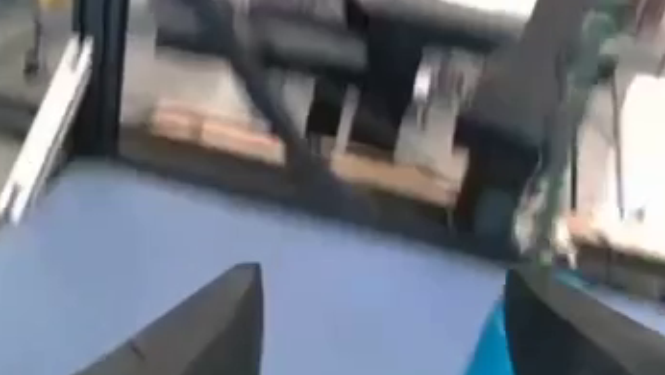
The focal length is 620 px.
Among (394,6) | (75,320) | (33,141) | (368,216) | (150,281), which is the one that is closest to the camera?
(75,320)

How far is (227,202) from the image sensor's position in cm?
53.8

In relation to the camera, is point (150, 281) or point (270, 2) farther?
point (270, 2)

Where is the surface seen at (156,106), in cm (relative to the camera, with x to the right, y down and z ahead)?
(-18.6, -8.6, 65.6)

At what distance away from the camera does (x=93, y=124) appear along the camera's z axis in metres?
0.540

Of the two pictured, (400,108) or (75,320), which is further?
(400,108)

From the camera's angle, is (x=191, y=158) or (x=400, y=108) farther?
(x=400, y=108)

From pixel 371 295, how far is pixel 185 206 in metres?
0.173

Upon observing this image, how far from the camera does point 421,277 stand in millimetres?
500

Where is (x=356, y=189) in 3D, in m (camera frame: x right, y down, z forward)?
(0.021, 0.002, 0.557)

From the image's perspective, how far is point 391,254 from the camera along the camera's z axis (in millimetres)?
519

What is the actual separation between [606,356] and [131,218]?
1.489 ft

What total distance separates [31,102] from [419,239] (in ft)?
1.288

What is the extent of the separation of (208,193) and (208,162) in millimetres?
36

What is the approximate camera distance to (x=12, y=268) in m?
0.402

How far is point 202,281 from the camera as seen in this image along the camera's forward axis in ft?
1.421

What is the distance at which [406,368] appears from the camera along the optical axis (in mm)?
400

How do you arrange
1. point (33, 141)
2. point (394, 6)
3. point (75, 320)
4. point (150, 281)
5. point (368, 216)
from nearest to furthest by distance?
1. point (75, 320)
2. point (150, 281)
3. point (33, 141)
4. point (368, 216)
5. point (394, 6)

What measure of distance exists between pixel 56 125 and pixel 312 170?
0.209 meters

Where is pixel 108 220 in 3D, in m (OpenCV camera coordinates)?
(-0.172, 0.025, 0.476)

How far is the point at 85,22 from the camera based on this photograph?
0.505 metres

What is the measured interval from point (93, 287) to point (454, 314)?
0.256 metres

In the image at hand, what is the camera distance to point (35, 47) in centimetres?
304.9
